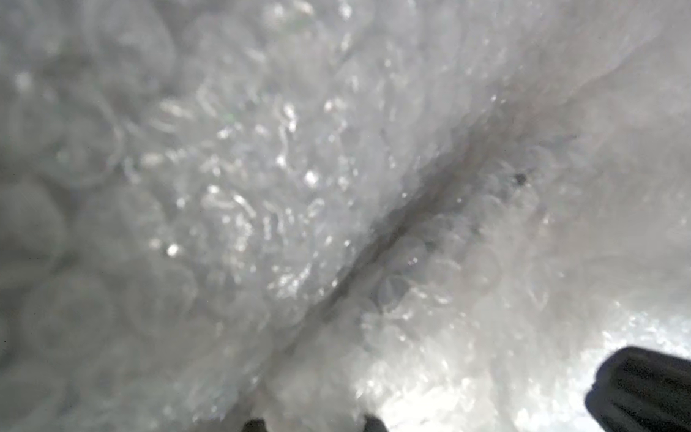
(1) I want to know how far point (333, 408) is from the camera.
Solution: It's 0.094 m away.
(2) I want to know how far point (514, 60) is from the camera.
Solution: It's 0.116 m away.
(3) I want to know how far point (649, 364) is from the camera.
Solution: It's 0.090 m away.
